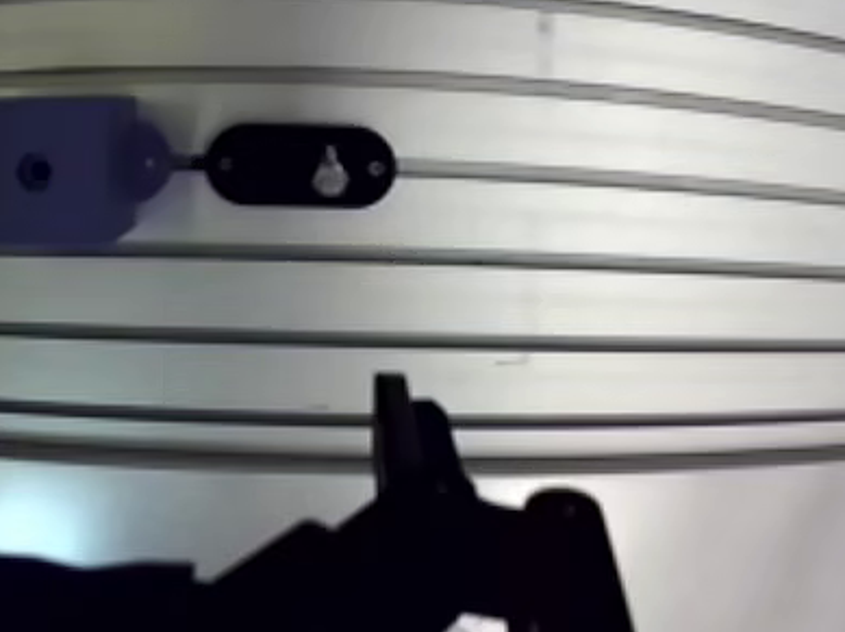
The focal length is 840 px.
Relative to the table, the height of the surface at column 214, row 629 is 39.2 cm.
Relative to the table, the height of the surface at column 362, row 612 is 38.0 cm.
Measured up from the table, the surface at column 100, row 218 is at 7.1 cm.
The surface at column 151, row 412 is 0.0 cm above the table.
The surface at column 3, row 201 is 7.1 cm above the table.
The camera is 47.0 cm above the table.
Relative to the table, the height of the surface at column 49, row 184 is 7.1 cm.
